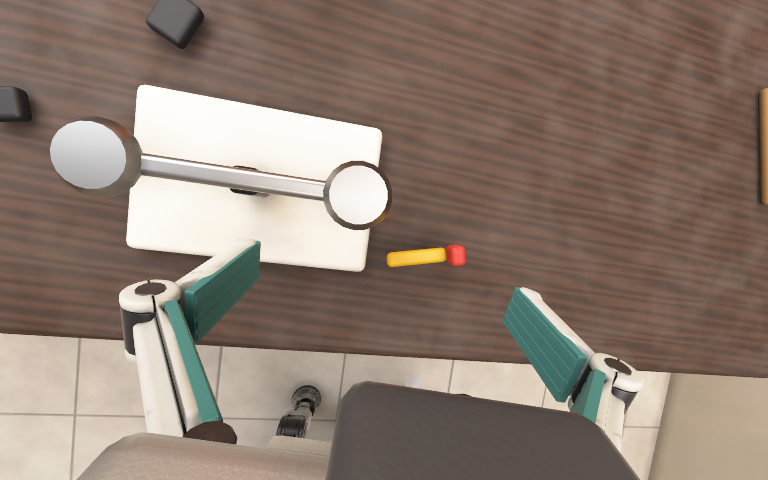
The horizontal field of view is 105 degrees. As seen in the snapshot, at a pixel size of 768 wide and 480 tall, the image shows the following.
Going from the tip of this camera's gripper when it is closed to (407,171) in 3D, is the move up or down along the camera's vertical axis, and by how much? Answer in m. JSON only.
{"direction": "up", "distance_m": 0.084}

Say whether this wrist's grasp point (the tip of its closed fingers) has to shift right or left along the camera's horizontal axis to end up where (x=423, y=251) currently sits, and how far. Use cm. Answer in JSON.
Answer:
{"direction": "right", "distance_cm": 3.0}

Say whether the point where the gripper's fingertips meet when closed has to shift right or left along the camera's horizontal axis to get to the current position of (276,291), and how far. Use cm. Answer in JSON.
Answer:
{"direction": "left", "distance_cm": 9.2}

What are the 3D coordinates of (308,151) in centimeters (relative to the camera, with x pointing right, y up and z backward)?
(-5.9, 6.9, -23.1)

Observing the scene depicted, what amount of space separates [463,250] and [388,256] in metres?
0.059

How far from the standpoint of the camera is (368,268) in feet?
0.853

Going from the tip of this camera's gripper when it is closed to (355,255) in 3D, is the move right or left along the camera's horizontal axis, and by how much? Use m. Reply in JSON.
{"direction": "left", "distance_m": 0.025}

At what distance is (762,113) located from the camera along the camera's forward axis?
303 millimetres

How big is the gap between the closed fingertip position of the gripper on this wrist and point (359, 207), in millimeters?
49

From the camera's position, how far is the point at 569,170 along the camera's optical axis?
0.922 ft

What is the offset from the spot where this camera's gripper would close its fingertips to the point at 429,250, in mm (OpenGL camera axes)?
(35, 16, -70)

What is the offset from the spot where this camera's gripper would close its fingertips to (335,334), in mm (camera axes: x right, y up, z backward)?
(-44, -58, -90)

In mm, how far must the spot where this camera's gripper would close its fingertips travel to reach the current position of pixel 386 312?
104

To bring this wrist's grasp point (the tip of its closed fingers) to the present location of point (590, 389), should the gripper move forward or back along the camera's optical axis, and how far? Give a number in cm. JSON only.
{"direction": "back", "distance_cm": 7.2}

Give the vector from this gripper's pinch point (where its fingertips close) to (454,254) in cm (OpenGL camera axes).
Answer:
(5.3, 1.3, -6.0)

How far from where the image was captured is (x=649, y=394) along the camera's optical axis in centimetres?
125.3

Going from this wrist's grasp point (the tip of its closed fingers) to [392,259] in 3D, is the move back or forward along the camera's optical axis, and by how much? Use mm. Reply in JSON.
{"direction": "forward", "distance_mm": 65}

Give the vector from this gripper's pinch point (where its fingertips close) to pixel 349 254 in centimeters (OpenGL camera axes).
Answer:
(-3.0, 1.3, -7.3)
